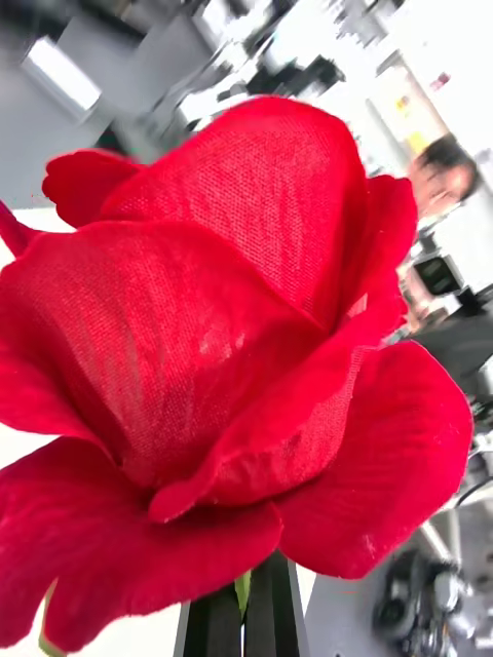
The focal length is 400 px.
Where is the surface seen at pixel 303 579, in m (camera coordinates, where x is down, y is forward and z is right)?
(0.402, 0.638, 0.095)

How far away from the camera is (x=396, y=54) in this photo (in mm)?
4493

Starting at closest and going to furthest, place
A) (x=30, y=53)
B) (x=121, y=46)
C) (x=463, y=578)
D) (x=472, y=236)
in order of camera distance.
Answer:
(x=30, y=53)
(x=463, y=578)
(x=472, y=236)
(x=121, y=46)

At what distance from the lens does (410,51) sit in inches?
176.29

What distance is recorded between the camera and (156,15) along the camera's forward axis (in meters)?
4.112

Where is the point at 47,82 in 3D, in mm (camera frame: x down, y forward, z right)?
(-1288, 2079, -1025)

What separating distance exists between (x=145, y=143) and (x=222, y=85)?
23.22 inches

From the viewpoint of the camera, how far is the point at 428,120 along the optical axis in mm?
4471

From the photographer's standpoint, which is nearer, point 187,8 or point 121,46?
point 121,46

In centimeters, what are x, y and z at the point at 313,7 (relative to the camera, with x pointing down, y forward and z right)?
(-145.0, 179.3, 31.3)

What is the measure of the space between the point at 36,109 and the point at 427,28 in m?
4.484

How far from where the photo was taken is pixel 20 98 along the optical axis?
1898 millimetres

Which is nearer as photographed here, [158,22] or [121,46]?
[121,46]

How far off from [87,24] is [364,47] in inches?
126.15

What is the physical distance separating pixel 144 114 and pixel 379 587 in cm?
335.9

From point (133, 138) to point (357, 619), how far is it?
270.1cm

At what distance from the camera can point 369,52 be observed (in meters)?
4.594

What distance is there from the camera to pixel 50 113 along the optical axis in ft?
6.636

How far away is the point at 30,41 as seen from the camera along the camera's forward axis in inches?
85.60

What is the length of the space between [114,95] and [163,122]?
447 mm

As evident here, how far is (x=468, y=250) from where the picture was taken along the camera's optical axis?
2.841 meters

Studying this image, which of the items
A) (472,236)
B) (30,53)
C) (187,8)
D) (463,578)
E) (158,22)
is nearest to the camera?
(30,53)

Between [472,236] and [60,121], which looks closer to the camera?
[60,121]
